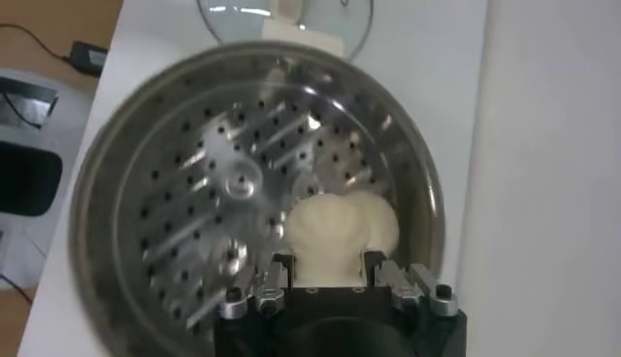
[request] which one is more distant the baozi at column 325, row 238 or the perforated tray at column 209, row 204
[reply] the perforated tray
[request] does the camera sit more than 100 cm from the point at column 486, row 278
Return a boolean.
[reply] false
[request] Give me the depth of the point at column 544, row 268.
[reply] about 53.9 cm
[request] The point at column 550, row 221 is how far from the camera?
[reply] about 52.9 cm
[request] How far from the camera would you say the point at column 442, row 108 is?
[reply] about 55.7 cm
[request] Could you estimate how much farther the point at column 396, row 30 is from the camera than the point at column 110, row 155?
[reply] about 30.3 cm
[request] Please tell me the depth of the point at column 12, row 101 as seen from the camera.
[reply] about 87.8 cm
